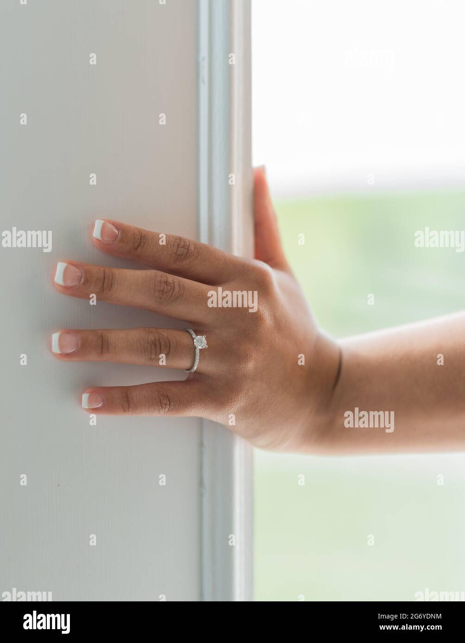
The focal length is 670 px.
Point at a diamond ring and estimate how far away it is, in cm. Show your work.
Position in the image: (197, 346)
Opposite edges: (191, 328), (192, 372)
Size in pixels = sqrt((192 - 191)^2 + (372 - 328)^2) = 44 px
True size: about 1.9 cm
Depth = focal length * true size / size in pixels = 670 * 1.9 / 44 = 28.9 cm
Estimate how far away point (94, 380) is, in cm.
29.1
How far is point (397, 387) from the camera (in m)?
0.35
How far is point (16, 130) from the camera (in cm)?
27.2
